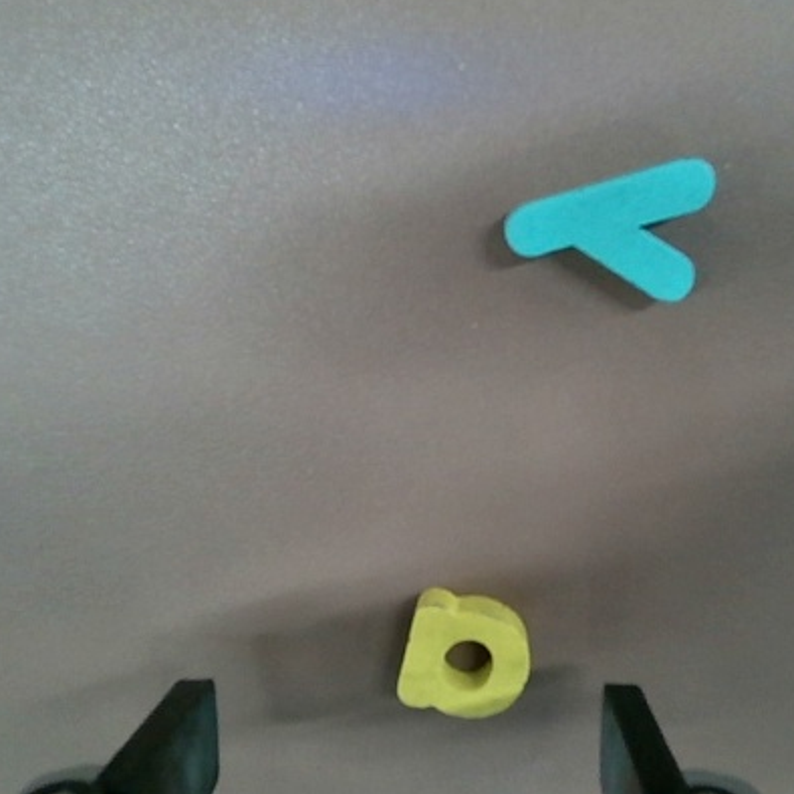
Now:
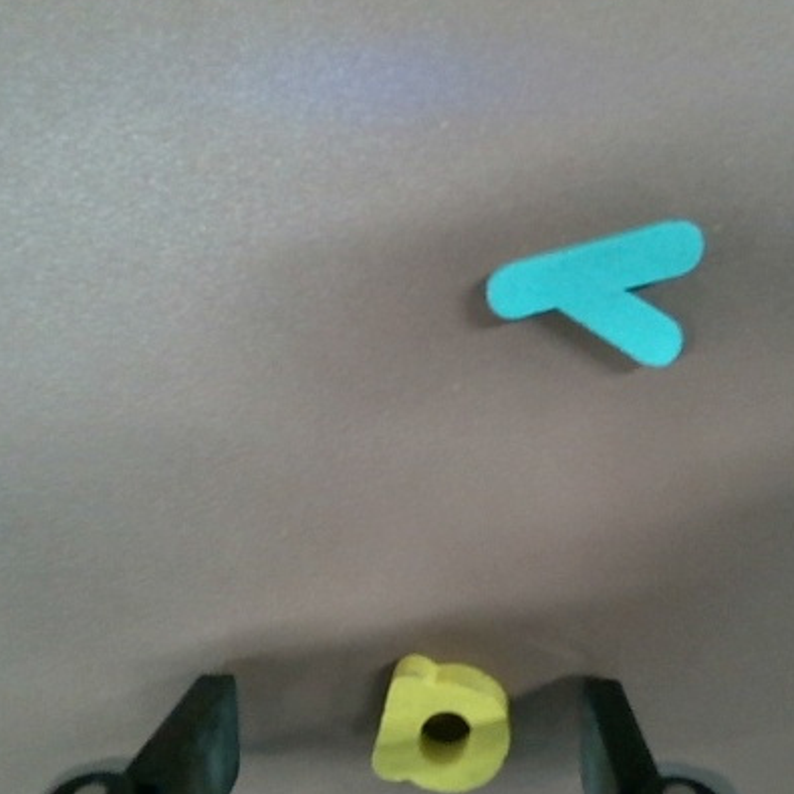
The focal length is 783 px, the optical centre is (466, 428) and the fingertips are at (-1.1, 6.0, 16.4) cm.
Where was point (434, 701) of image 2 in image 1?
[456, 630]
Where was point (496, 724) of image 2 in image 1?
[517, 651]
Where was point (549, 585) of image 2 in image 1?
[566, 521]
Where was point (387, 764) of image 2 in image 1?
[413, 692]
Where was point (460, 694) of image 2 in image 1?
[481, 623]
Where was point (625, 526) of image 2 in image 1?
[641, 463]
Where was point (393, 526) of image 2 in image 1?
[415, 463]
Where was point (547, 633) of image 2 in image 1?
[566, 572]
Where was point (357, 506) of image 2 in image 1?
[379, 444]
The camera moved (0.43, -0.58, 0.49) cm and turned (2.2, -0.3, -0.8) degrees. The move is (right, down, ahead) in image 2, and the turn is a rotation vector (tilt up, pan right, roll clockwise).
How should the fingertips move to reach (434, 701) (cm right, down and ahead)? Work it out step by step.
In image 1: (456, 630)
Lens distortion: small
With the camera's turn undone = (456, 630) rotated by (-2.2, 0.3, 0.8) degrees = (457, 662)
Parallax in y = 662 - 701 = -39 px
Pixels from centre = 662 - 428 = 234 px
Depth = (focal length × move down - pixels from centre × move ahead) / parallax = (783 × (-0.58) - 234 × 0.49) / (-39) = (-454.14 - 114.66) / (-39) = -568.8 / (-39) = 14.6 cm
Right of the camera = (x - centre x) × depth / focal length = (434 - 466) × 14.6 / 783 = -0.6 cm
Down from the camera = (y - centre y) × depth / focal length = (701 - 428) × 14.6 / 783 = 5.1 cm
Offset = (right, down, depth) - fingertips = (-0.6, 5.1, 14.6) - (-1.1, 6.0, 16.4) = (0.5, -0.9, -1.8) cm
Between the fingers? maybe
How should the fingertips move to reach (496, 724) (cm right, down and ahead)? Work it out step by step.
In image 1: (517, 651)
Lens distortion: small
With the camera's turn undone = (517, 651) rotated by (-2.2, 0.3, 0.8) degrees = (518, 685)
Parallax in y = 685 - 724 = -39 px
Pixels from centre = 685 - 428 = 257 px
Depth = (focal length × move down - pixels from centre × move ahead) / parallax = (783 × (-0.58) - 257 × 0.49) / (-39) = (-454.14 - 125.93) / (-39) = -580.07 / (-39) = 14.9 cm
Right of the camera = (x - centre x) × depth / focal length = (496 - 466) × 14.9 / 783 = 0.6 cm
Down from the camera = (y - centre y) × depth / focal length = (724 - 428) × 14.9 / 783 = 5.6 cm
Offset = (right, down, depth) - fingertips = (0.6, 5.6, 14.9) - (-1.1, 6.0, 16.4) = (1.7, -0.4, -1.5) cm
Between the fingers? yes
